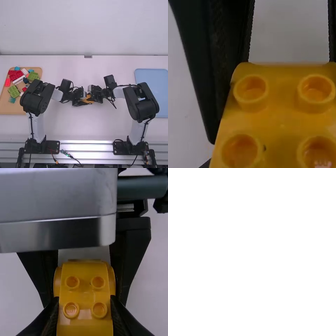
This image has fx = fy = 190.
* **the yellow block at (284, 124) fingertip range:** 5 cm
